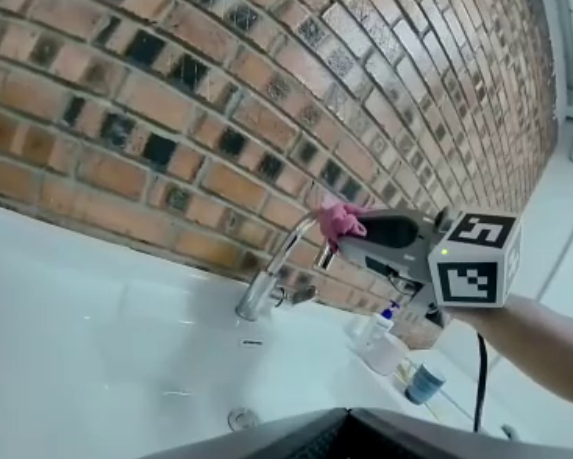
**How far is the curved metal faucet at (274, 263) from where the picture was taken?**
approximately 43.9 centimeters

**Estimate depth: the point at (436, 172).**
approximately 62.9 centimeters

**Could you tell me how far apart the point at (364, 395) and the curved metal faucet at (274, 263) really are?**
approximately 39.7 centimeters

**Which object lies further away from the lens, the point at (516, 228) or the point at (364, 395)?**
the point at (364, 395)

**Work out how far the point at (386, 180) is from the camera's viewpoint.**
approximately 56.6 centimeters

